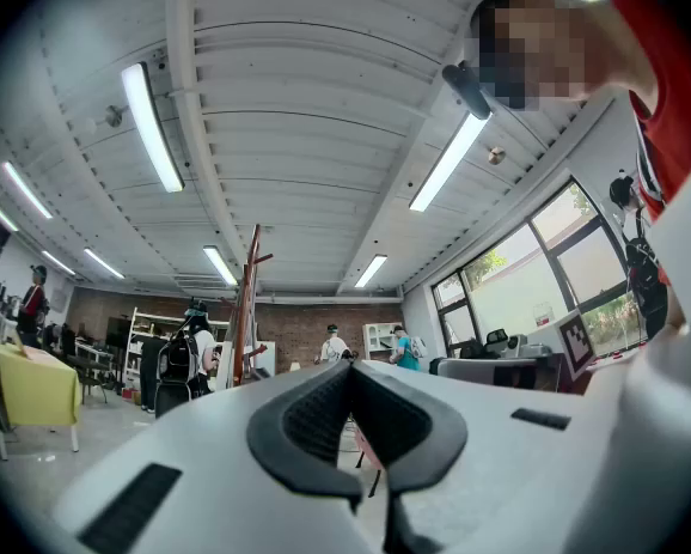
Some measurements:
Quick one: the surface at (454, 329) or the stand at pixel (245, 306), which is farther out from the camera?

The surface at (454, 329).

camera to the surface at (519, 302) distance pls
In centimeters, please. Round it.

232 cm.

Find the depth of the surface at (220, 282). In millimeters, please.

3684 mm.

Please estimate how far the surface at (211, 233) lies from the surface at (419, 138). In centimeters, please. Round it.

306 cm.

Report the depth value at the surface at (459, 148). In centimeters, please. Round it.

121 cm.

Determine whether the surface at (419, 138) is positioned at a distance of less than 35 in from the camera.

No.

